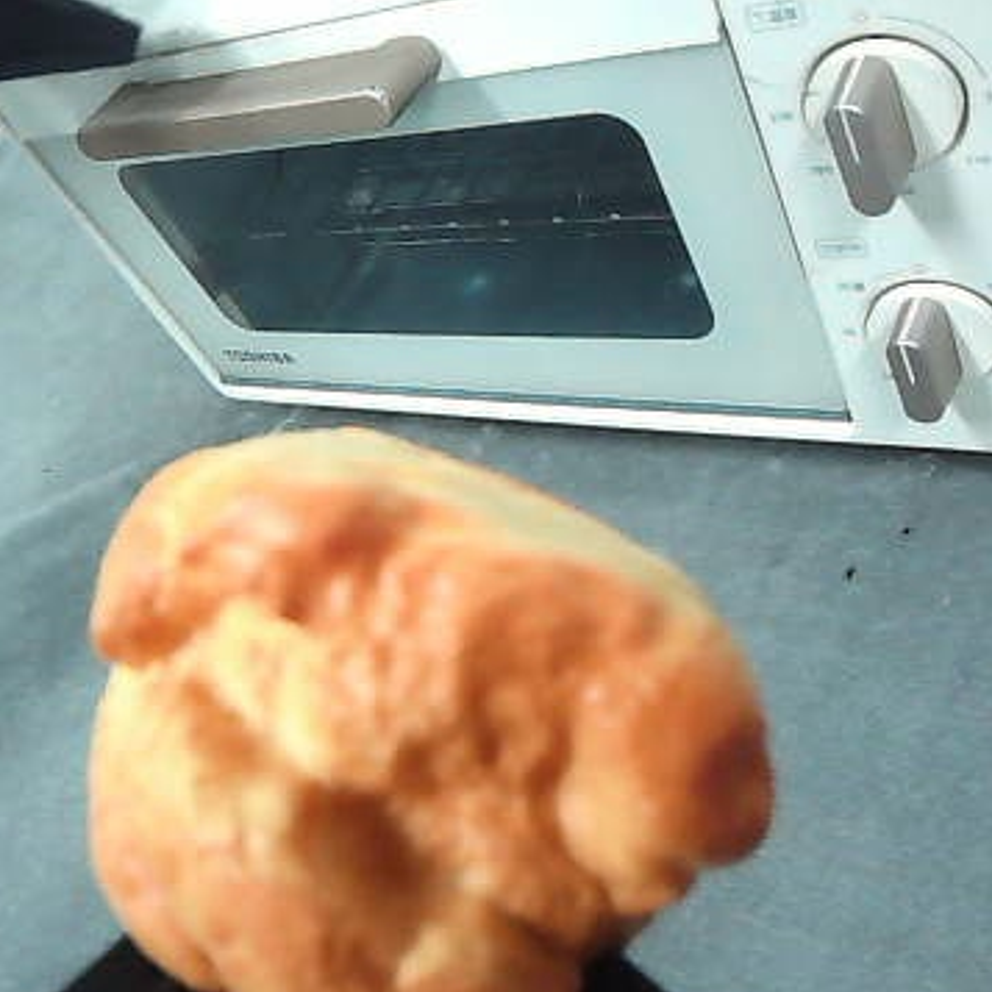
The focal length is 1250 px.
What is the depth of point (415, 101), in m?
0.366
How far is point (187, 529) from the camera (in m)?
0.088
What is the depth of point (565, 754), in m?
0.083
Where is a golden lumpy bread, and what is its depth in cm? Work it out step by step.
Location: (415, 784)
Edge pixels: (107, 553), (637, 921)
Size in pixels = √((637 - 107)² + (921 - 553)²) = 645 px
Actual size ≈ 4.5 cm
Distance = focal length × actual size / size in pixels = 1250 × 4.5 / 645 = 8.7 cm
